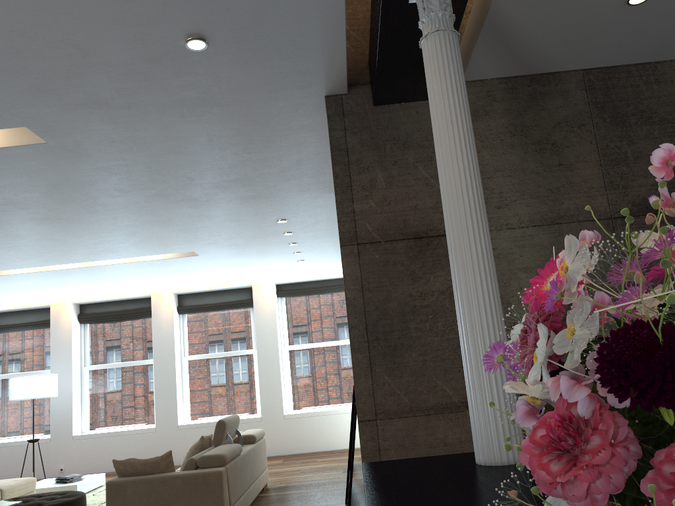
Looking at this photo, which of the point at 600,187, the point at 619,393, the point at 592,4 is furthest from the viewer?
the point at 600,187

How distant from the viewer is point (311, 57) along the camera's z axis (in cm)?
320

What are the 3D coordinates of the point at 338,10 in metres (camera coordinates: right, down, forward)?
(0.00, -1.16, 2.81)

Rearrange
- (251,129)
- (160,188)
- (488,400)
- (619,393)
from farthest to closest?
(160,188) → (251,129) → (488,400) → (619,393)

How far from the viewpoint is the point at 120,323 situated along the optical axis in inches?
428

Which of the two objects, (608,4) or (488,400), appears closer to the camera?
(488,400)

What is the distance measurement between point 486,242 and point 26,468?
34.5ft

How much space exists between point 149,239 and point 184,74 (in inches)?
149

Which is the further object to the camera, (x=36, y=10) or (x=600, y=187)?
(x=600, y=187)

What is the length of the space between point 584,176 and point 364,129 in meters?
1.35

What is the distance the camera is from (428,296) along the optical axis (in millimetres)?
3386

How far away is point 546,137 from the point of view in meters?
3.56

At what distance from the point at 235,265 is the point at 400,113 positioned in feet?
18.0

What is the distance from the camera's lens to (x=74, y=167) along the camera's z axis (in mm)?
4383

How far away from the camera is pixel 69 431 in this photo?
10.2 m

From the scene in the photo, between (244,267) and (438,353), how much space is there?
5.91 m

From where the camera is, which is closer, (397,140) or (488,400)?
(488,400)

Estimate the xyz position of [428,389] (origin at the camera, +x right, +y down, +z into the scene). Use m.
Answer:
(0.51, 0.76, 3.28)

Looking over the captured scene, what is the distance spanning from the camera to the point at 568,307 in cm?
335

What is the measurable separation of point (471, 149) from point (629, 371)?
75.7 inches

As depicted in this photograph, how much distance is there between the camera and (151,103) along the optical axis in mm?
3526

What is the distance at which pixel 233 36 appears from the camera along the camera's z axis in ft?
9.61

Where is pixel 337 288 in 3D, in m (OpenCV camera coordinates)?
(0.01, 0.65, 10.74)
